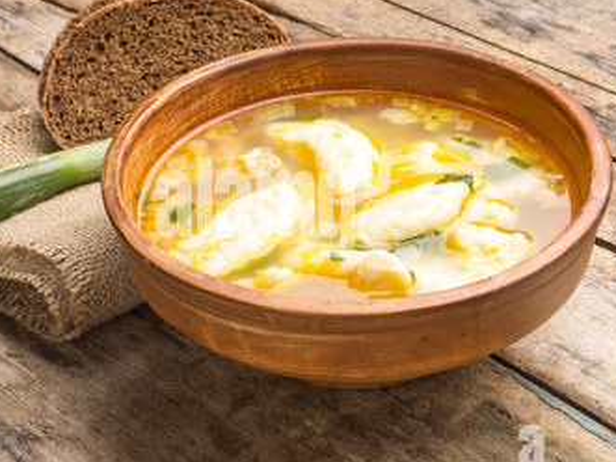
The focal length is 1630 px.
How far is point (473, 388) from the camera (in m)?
0.618
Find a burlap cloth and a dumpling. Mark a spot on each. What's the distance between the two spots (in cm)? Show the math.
Burlap cloth: pixel (36, 241), depth: about 66.6 cm
Dumpling: pixel (244, 230), depth: about 60.9 cm
Gap in the image plane: about 8.6 cm
Depth gap = 66.6 - 60.9 = 5.7 cm
Total distance = sqrt(gap in the image plane^2 + depth gap^2) = sqrt(8.6^2 + 5.7^2) = 10.3 cm
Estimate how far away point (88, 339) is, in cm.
65.5
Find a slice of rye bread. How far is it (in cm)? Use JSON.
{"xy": [142, 53], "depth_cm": 76.2}
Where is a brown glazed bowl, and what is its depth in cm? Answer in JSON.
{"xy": [374, 321], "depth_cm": 54.4}
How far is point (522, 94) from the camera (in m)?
0.649
